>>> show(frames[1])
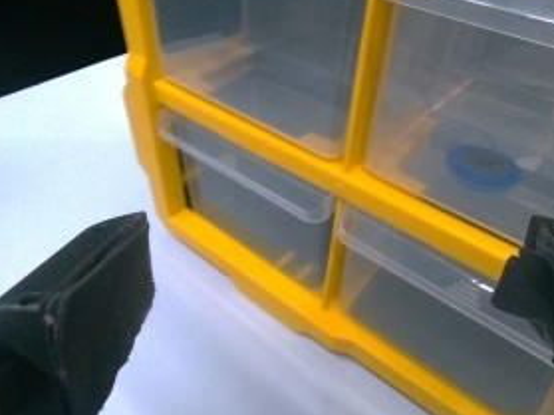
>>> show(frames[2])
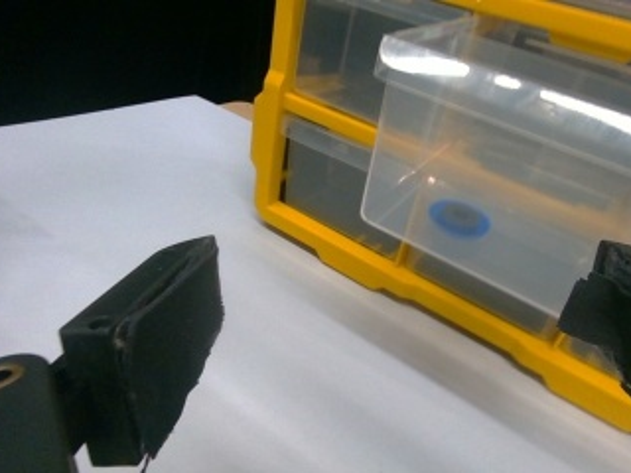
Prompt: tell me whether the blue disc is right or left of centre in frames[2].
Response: right

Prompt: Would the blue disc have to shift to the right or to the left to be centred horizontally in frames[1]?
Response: left

